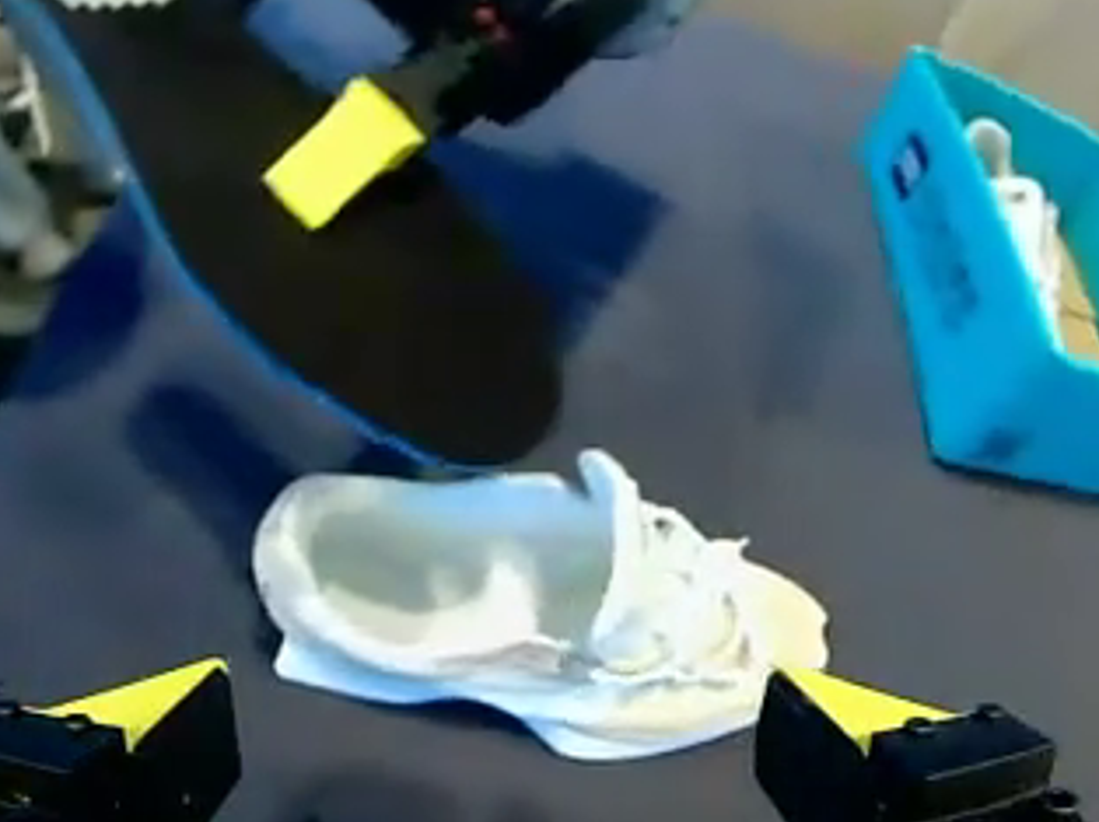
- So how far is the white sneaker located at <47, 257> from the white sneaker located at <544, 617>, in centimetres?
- Somewhere around 149cm.
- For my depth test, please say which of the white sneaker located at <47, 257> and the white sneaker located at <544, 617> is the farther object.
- The white sneaker located at <47, 257> is more distant.
